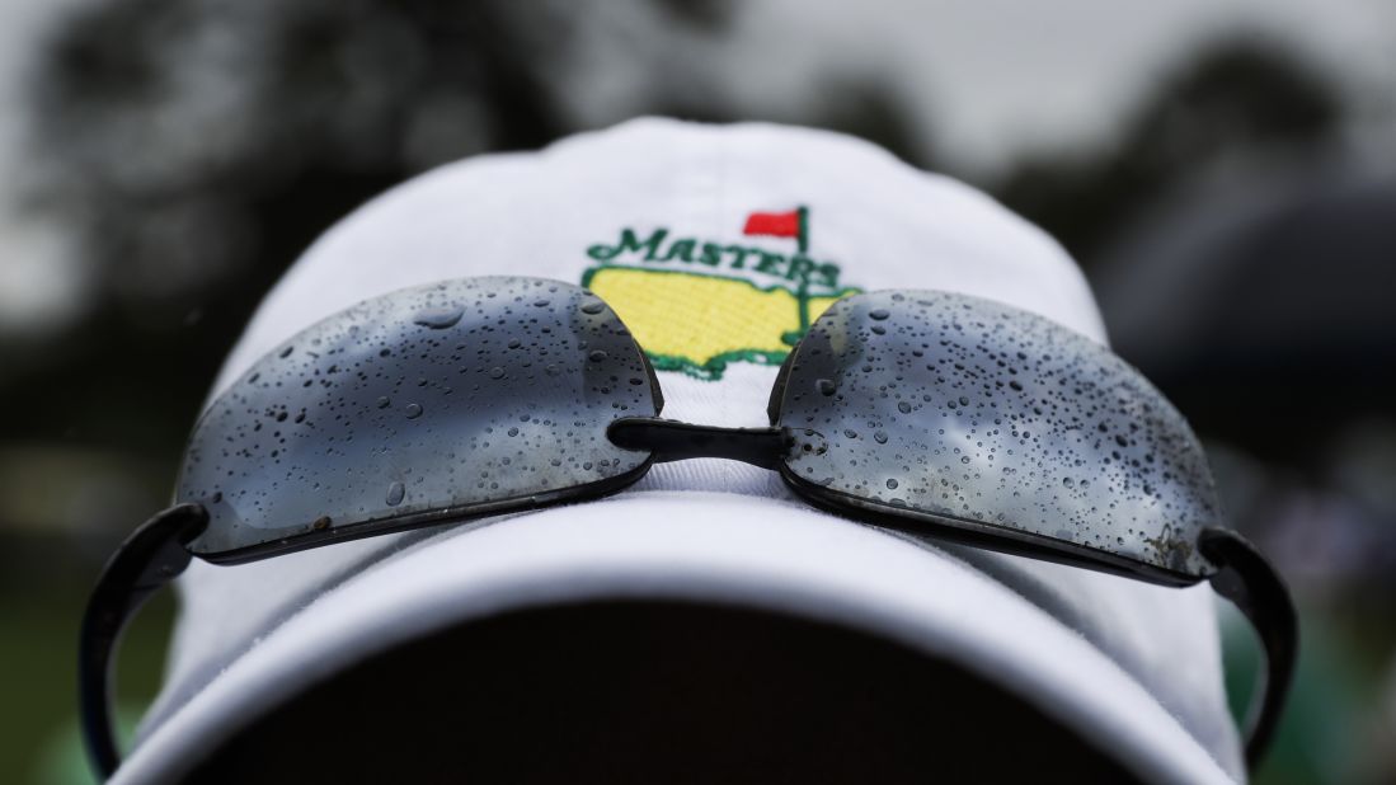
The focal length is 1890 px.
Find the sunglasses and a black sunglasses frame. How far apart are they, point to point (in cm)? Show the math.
Sunglasses: pixel (600, 428), depth: about 22.5 cm
Black sunglasses frame: pixel (664, 447), depth: about 22.3 cm
Gap in the image plane: about 0.8 cm
Depth gap = 22.5 - 22.3 = 0.2 cm
Distance = sqrt(gap in the image plane^2 + depth gap^2) = sqrt(0.8^2 + 0.2^2) = 0.8 cm
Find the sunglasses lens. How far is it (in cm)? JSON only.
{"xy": [418, 417], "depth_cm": 22.9}
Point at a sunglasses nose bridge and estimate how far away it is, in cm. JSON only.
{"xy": [701, 440], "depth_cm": 22.2}
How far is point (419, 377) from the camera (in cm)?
23.2
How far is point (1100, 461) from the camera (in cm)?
23.8
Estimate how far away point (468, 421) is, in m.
0.23
